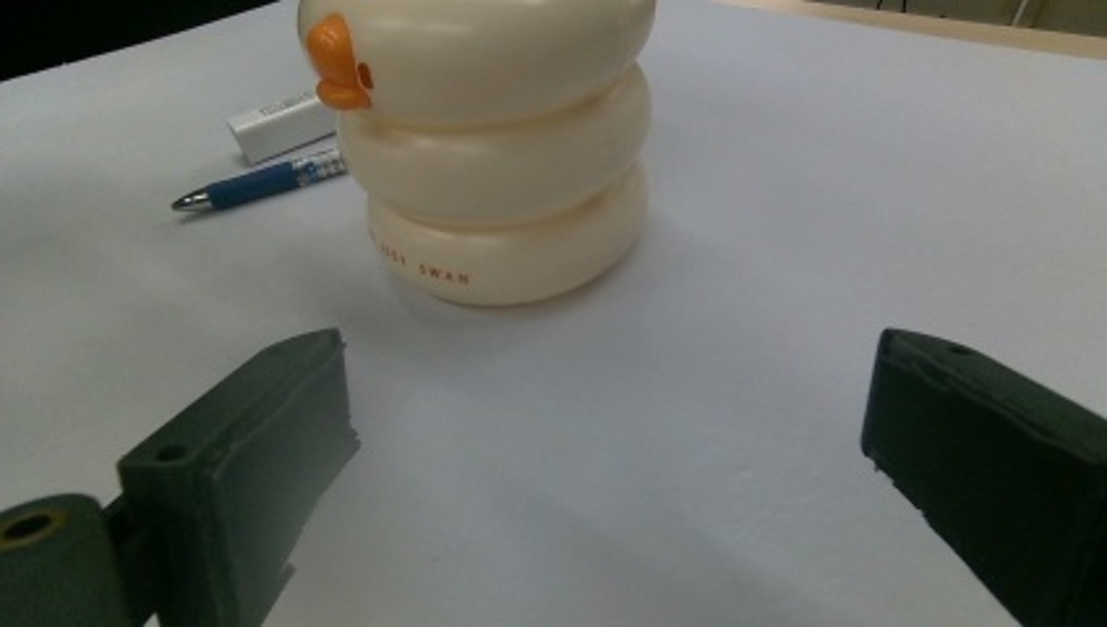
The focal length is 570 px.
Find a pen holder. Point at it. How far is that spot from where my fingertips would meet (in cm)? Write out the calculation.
Where the fingertips would meet: at (597, 356), depth: about 11.2 cm
Pen holder: at (486, 95), depth: about 13.7 cm
Ahead = object depth - fingertip depth = 13.7 - 11.2 = 2.5 cm
Right of the fingertips: about -2.5 cm
Down from the fingertips: about -6.1 cm
Distance = sqrt(ahead^2 + right^2 + down^2) = sqrt(2.5^2 + (-2.5)^2 + (-6.1)^2) = 7.1 cm
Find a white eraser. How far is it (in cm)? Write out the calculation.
Location: (291, 124)
Edge pixels: (276, 103), (292, 147)
Span in pixels = sqrt((292 - 276)^2 + (147 - 103)^2) = 47 px
Actual span: about 2.2 cm
Distance = focal length * actual span / span in pixels = 570 * 2.2 / 47 = 26.7 cm
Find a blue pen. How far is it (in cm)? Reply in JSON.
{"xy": [283, 176], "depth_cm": 25.8}
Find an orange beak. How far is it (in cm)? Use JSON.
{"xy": [343, 87], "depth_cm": 14.0}
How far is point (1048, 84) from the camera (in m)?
0.28
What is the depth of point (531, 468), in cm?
14.9
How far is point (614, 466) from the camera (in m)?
0.15
